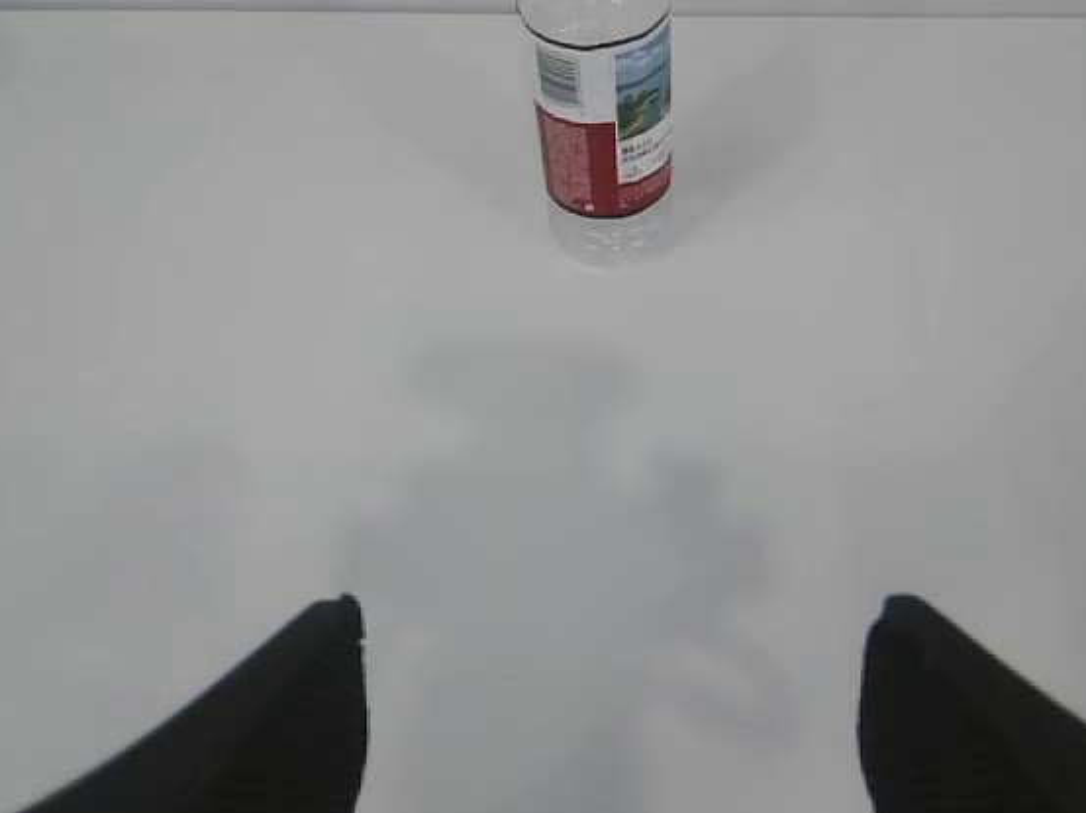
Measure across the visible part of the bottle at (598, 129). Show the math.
Physical span: about 5.8 cm
Edges: (540, 131), (672, 128)
Span in the image = sqrt((672 - 540)^2 + (131 - 128)^2) = 132 px
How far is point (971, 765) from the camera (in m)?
0.090
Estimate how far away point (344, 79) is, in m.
0.578
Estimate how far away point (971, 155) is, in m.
0.512
